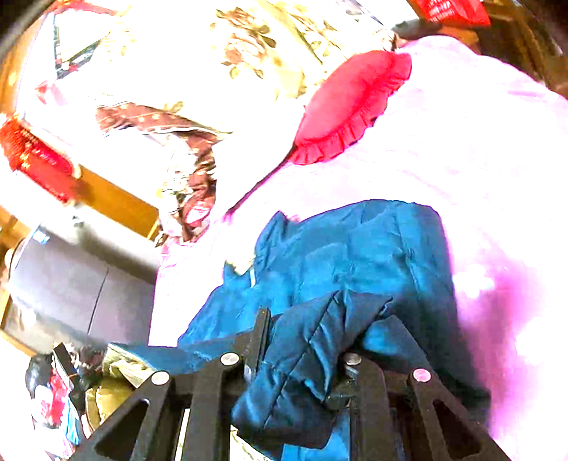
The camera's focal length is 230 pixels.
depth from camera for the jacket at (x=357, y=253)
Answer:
9 inches
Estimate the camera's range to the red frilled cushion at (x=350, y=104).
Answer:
17 inches
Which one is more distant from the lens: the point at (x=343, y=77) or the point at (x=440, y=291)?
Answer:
the point at (x=343, y=77)
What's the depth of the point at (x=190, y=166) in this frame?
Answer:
37 inches
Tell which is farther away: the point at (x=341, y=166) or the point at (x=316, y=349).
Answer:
the point at (x=341, y=166)
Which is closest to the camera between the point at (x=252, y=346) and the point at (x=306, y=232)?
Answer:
the point at (x=252, y=346)
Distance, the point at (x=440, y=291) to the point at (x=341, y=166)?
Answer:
13 inches
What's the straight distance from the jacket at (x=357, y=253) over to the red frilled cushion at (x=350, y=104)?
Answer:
15 inches
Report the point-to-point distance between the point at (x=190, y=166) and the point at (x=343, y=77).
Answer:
29 inches
